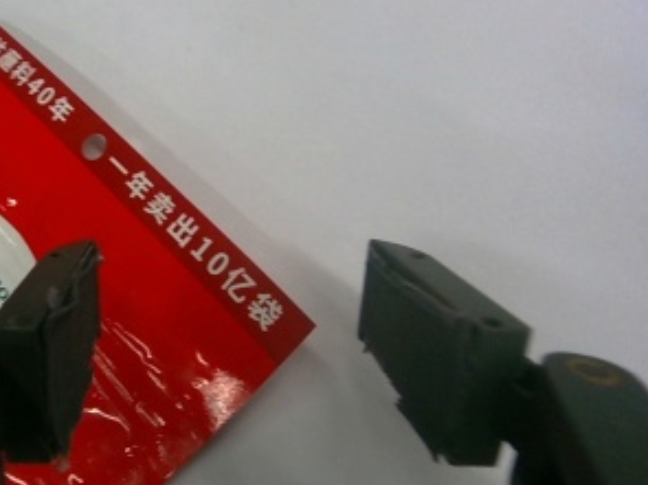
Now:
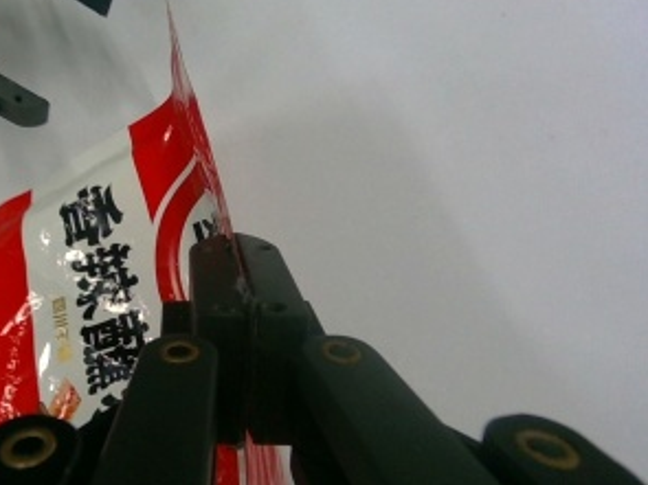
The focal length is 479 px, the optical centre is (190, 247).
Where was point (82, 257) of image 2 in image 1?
out of view
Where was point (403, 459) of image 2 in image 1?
on the gripper
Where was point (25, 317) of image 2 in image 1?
out of view
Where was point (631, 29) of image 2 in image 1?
out of view
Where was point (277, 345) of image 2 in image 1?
on the gripper
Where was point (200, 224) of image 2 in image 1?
out of view
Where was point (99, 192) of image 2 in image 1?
out of view
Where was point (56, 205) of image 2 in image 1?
out of view
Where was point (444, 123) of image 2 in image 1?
[146, 50]
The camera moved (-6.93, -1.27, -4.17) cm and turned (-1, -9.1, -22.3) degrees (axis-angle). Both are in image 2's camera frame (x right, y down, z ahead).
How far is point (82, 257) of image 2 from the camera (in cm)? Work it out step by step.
In image 1: out of view, so can't triangulate
Estimated depth ≈ 20.5 cm
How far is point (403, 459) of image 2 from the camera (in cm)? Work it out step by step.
In image 1: it moves with the camera, so can't triangulate
Estimated depth ≈ 5.1 cm
